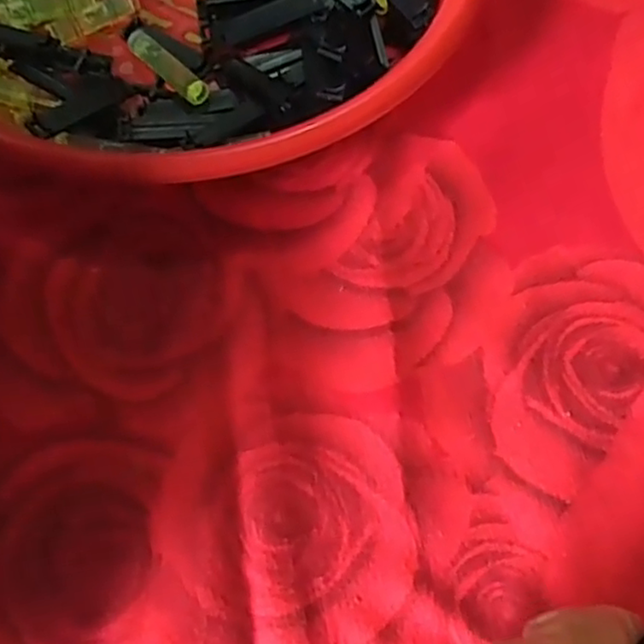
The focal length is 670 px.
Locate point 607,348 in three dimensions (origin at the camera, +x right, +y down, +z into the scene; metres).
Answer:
(0.099, 0.009, 0.230)

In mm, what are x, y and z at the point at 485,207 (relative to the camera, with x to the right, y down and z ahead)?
(62, -43, 252)

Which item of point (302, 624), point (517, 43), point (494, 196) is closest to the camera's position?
point (302, 624)

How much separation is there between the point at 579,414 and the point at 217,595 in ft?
0.42

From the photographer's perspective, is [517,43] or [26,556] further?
[517,43]

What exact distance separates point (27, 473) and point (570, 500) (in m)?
0.17

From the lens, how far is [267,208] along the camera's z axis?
254mm

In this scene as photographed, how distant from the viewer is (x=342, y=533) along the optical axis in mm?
208

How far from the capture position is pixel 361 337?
231 millimetres

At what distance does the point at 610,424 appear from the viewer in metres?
0.22

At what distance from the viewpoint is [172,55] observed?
0.893 feet

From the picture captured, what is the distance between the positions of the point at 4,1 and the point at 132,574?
235mm

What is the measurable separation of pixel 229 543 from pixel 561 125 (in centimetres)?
19.9

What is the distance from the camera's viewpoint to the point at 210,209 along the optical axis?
25.3 centimetres

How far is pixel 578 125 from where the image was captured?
0.862 feet

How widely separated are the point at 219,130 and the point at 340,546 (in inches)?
6.28

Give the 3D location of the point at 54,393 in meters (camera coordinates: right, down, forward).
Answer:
(-0.089, 0.024, 0.221)

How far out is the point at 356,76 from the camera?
256mm

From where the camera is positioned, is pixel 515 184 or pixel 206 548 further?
pixel 515 184

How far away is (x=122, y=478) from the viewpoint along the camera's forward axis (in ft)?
0.69

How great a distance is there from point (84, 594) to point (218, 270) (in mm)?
115

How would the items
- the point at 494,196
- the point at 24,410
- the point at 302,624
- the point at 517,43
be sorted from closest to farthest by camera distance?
1. the point at 302,624
2. the point at 24,410
3. the point at 494,196
4. the point at 517,43

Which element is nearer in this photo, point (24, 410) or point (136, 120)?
point (24, 410)
